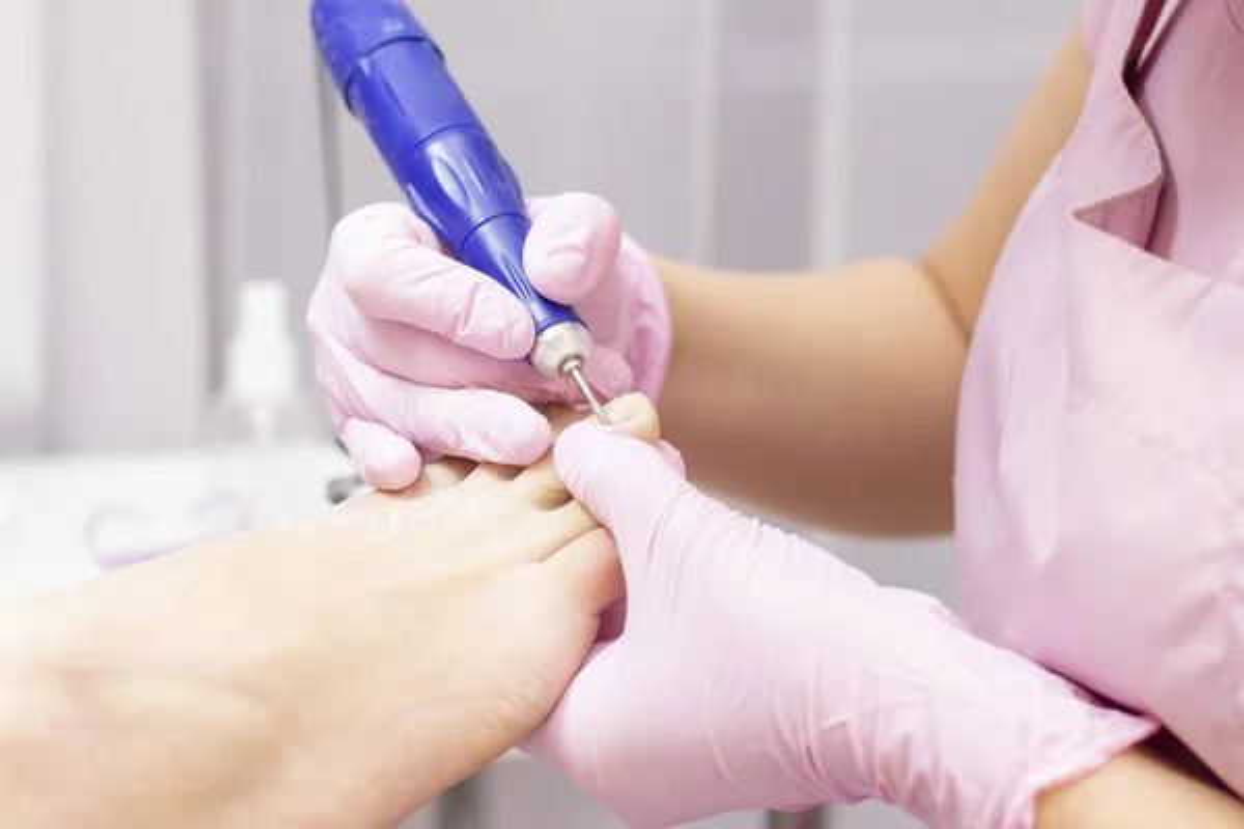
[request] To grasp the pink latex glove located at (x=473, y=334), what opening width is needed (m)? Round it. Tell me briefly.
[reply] The estimated width of the pink latex glove located at (x=473, y=334) is 0.09 metres.
